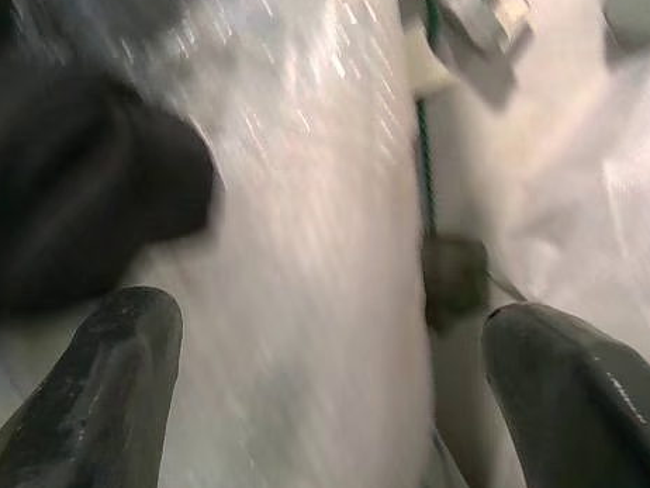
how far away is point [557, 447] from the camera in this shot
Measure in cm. 7.9 centimetres.
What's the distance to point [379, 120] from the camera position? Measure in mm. 244 millimetres.
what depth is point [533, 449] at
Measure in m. 0.086 metres.
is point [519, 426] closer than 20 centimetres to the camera Yep.
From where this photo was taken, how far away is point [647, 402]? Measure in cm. 6.7 centimetres.
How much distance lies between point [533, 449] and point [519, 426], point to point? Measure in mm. 5 millimetres.
